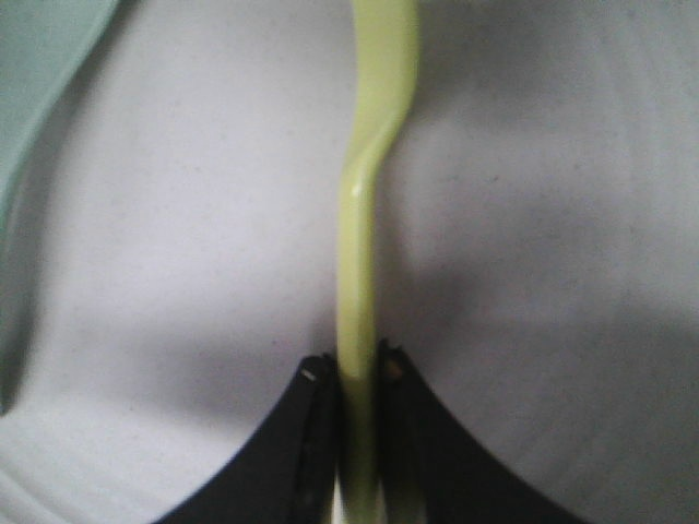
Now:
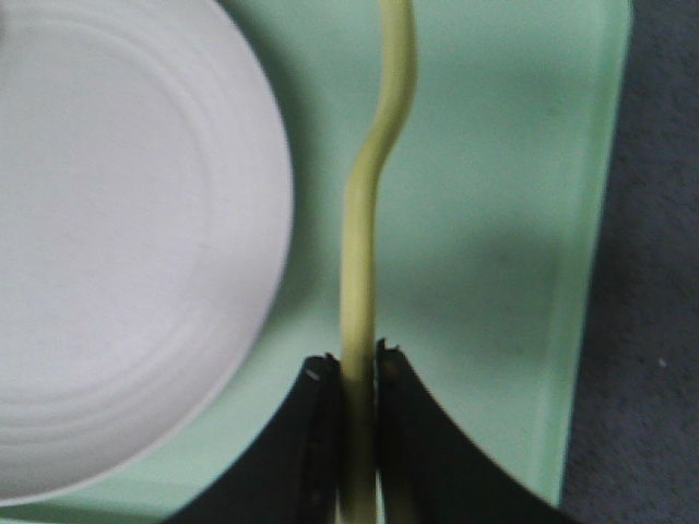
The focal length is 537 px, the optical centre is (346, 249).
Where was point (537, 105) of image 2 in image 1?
out of view
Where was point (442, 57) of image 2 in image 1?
out of view
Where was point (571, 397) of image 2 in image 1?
out of view
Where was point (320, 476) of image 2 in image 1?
on the gripper
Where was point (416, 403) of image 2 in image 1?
on the gripper
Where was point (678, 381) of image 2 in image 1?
out of view
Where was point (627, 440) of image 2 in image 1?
out of view
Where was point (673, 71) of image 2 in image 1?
out of view
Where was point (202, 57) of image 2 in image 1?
out of view
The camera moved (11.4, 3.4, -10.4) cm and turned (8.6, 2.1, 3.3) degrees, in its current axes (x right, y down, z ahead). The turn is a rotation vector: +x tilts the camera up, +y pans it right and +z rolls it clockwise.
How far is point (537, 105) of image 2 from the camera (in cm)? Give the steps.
Same point in image 1: out of view, so can't triangulate
Estimated depth ≈ 22.1 cm
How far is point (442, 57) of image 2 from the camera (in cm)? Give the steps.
Same point in image 1: out of view, so can't triangulate
Estimated depth ≈ 22.1 cm
